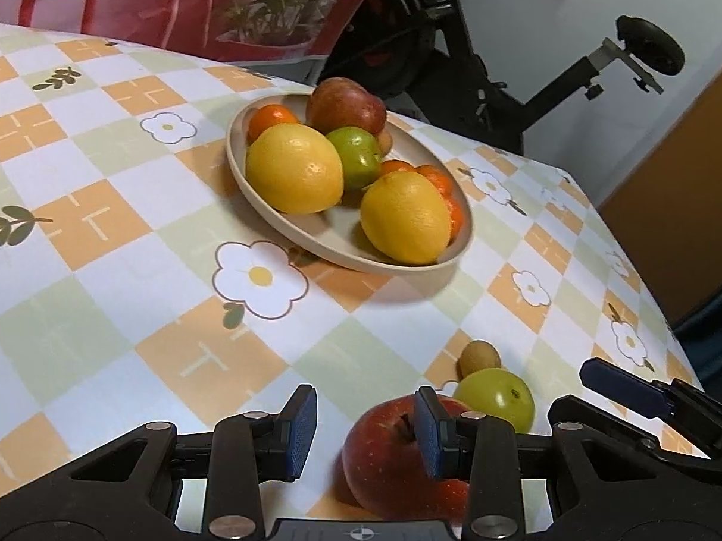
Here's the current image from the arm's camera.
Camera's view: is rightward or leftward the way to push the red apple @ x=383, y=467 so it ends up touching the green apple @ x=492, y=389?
Rightward.
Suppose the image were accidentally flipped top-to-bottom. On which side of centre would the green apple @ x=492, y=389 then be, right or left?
Right.
